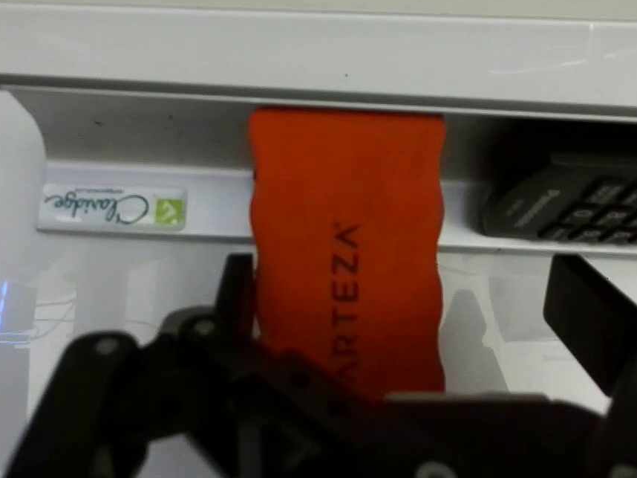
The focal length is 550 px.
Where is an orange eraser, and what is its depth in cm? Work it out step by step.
Location: (346, 196)
Edges: (257, 252), (436, 253)
Span in the image = √((436 - 257)² + (253 - 252)²) = 179 px
True span ≈ 5.0 cm
Depth = focal length · true span / span in the image = 550 · 5.0 / 179 = 15.4 cm
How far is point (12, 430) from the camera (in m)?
0.186
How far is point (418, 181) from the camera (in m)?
0.152
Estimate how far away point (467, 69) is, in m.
0.223
